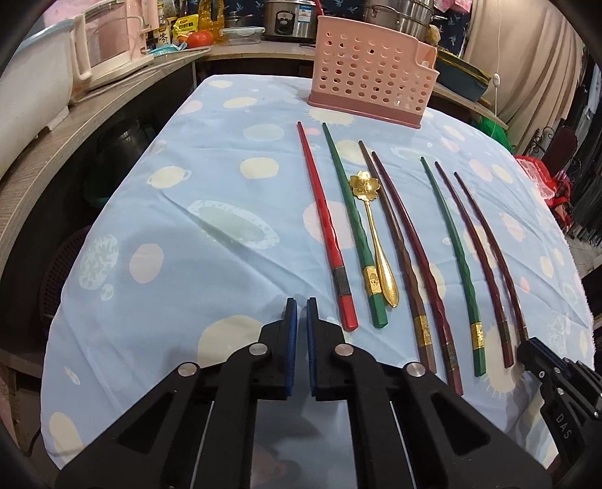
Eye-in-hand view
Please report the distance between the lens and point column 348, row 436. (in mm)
89
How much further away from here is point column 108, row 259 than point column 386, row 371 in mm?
62
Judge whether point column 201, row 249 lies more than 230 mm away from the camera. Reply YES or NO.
NO
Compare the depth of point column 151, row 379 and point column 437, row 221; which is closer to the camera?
point column 151, row 379
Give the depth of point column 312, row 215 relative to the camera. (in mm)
173
